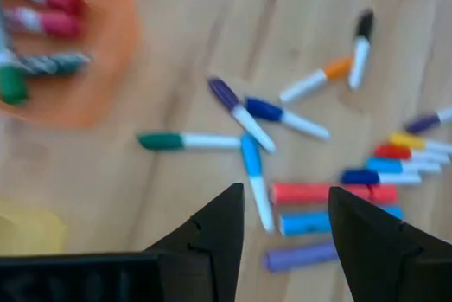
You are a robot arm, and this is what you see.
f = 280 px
Find which of the orange bin at (70,99) and the white-capped orange marker at (335,71) lies farther from the camera. Answer in JSON.
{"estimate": "white-capped orange marker"}
Edge to edge, how wide is the red marker at (55,24)? Give it in cm. Answer in JSON.
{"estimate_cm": 1.7}
Tell me how far into the scene the red marker at (55,24) sits, measured from the camera. Give it in cm. Answer in JSON.
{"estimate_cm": 22.8}
